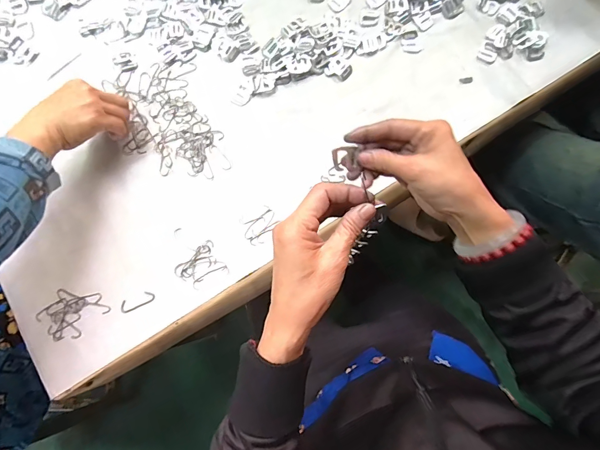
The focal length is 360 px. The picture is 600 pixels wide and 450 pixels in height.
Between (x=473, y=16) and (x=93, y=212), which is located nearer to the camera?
(x=93, y=212)

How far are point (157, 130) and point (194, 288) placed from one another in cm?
22.7

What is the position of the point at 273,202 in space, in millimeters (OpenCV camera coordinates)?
(-36, -30, 480)

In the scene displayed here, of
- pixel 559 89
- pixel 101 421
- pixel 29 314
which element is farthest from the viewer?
pixel 101 421

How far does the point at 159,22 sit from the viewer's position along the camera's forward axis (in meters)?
0.539

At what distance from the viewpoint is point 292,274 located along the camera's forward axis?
0.266 m

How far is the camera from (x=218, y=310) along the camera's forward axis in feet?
1.466

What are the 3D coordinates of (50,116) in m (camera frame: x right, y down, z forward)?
(-0.282, -0.122, 0.404)

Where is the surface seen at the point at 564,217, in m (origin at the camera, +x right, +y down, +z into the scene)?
(0.454, -0.014, 0.614)

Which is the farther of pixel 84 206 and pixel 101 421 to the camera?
pixel 101 421

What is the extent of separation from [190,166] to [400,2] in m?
0.399

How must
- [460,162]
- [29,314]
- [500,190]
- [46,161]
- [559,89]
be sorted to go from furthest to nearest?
[500,190] > [559,89] > [29,314] > [46,161] > [460,162]

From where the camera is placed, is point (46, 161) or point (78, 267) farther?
point (78, 267)

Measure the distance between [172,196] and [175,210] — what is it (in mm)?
20

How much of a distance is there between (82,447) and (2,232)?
1.106 metres

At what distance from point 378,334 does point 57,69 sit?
605 millimetres

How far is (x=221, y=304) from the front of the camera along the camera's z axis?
1.459 feet

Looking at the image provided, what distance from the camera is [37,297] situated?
17.57 inches

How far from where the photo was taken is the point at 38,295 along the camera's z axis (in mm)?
447

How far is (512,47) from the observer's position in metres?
0.525

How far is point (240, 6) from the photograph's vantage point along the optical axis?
547mm

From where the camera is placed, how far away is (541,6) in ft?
1.796

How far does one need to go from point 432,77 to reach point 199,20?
1.177 feet
